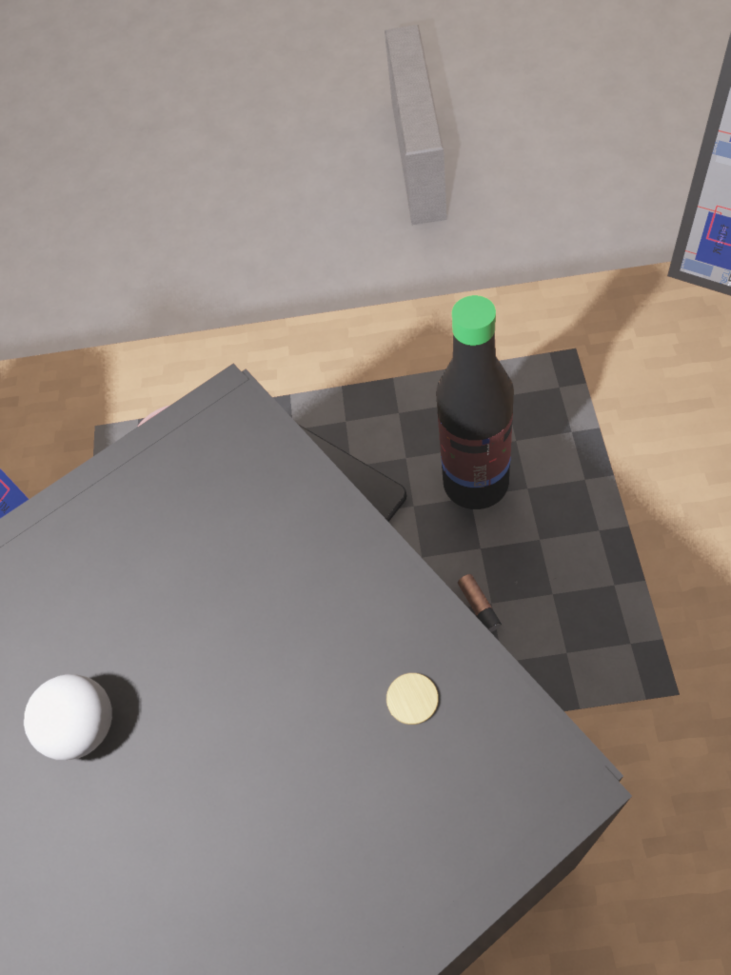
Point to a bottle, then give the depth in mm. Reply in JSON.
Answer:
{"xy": [475, 409], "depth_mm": 655}

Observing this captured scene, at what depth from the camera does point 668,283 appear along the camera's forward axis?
884 millimetres

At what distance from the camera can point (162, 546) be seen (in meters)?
0.482

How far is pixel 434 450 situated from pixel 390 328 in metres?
0.155

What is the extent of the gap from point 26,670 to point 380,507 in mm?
389

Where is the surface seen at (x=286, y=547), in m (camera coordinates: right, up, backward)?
(-0.043, -0.032, -0.473)

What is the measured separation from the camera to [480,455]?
0.703 m

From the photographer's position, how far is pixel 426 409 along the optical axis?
0.841 metres

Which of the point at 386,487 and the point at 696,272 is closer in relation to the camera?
the point at 696,272

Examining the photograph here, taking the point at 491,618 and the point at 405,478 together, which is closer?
the point at 491,618

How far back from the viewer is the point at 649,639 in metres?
0.706

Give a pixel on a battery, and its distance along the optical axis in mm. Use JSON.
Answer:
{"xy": [479, 603], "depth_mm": 723}

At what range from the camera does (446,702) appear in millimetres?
422

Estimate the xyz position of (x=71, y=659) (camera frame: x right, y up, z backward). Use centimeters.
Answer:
(-15.3, -8.9, -45.5)

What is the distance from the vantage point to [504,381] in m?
0.656

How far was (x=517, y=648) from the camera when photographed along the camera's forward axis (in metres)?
0.715

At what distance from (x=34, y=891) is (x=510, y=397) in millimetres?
451

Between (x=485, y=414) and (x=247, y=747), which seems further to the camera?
(x=485, y=414)

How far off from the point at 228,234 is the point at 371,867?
2049 mm
